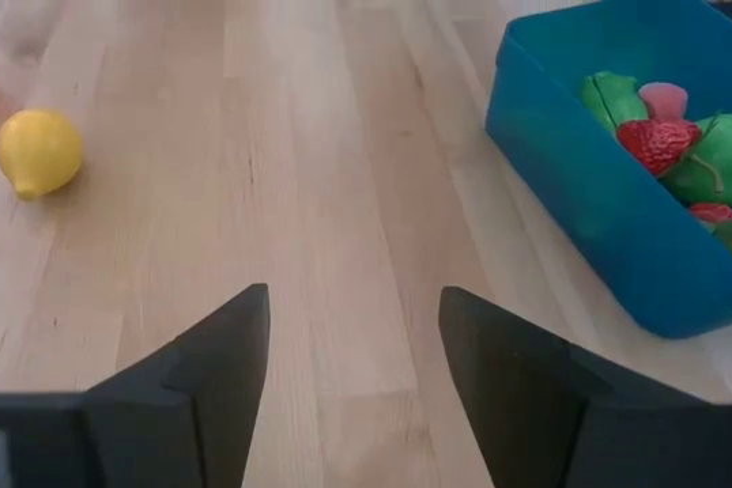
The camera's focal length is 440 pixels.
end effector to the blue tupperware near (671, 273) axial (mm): 81
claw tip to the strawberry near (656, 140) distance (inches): 8.6
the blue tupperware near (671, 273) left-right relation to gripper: right
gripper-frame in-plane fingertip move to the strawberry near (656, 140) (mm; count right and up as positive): [169, 25]
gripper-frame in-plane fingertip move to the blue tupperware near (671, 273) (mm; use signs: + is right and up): [149, -26]
